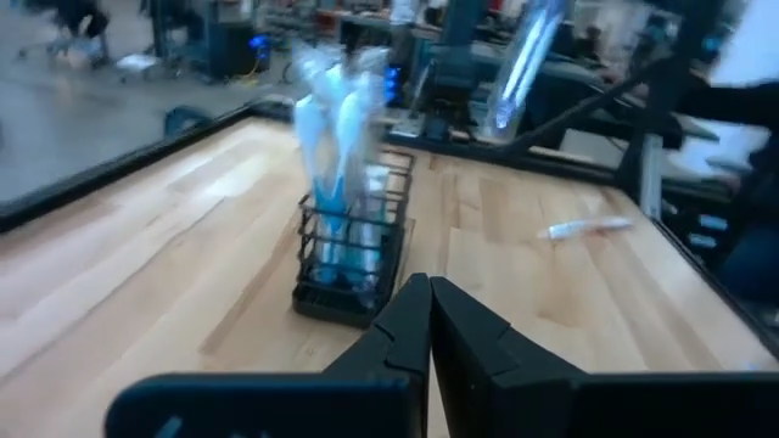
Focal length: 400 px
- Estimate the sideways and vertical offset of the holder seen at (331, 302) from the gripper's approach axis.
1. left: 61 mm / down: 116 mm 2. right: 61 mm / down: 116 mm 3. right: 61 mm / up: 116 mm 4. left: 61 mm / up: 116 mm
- 1.
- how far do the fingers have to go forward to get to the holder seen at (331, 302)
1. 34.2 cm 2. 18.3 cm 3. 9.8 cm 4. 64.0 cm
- 2.
